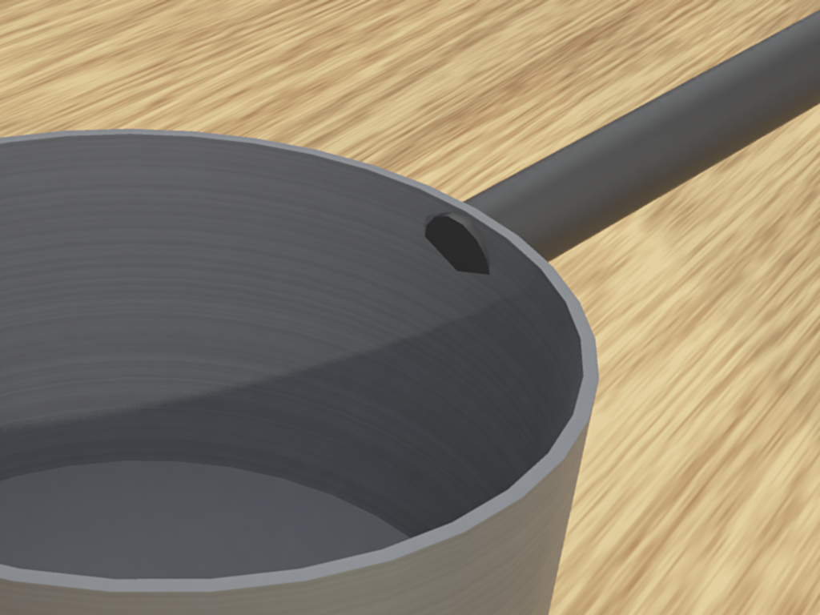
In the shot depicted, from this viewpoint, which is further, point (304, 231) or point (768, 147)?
point (768, 147)

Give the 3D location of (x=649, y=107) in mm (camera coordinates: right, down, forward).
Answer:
(58, -49, 416)

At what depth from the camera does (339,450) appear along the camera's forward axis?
0.431 metres

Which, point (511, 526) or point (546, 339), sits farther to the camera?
point (546, 339)

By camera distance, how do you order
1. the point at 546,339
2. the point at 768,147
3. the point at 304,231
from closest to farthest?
the point at 546,339 → the point at 304,231 → the point at 768,147

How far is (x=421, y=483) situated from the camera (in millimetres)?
417

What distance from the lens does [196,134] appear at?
40.2 cm

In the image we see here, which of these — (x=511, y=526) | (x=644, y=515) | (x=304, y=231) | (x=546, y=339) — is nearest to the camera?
(x=511, y=526)

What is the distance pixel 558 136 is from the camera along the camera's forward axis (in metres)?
0.664

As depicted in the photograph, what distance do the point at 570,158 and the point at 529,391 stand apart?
6.2cm

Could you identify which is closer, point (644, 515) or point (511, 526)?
point (511, 526)

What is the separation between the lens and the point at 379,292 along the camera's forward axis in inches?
15.98

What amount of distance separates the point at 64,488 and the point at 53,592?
17.5 centimetres

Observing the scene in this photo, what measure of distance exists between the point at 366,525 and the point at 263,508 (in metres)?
0.026

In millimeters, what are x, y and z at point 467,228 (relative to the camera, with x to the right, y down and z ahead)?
(13, -17, 378)

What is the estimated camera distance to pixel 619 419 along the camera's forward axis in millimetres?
490

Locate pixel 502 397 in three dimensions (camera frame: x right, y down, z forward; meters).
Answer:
(0.021, 0.020, 0.382)

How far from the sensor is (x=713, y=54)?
76.1cm

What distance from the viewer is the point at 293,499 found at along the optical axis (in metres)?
0.434

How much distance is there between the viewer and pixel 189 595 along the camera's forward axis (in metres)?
0.259

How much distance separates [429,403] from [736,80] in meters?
0.112

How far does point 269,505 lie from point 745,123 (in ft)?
0.500

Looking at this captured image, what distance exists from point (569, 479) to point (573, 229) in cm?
9.6
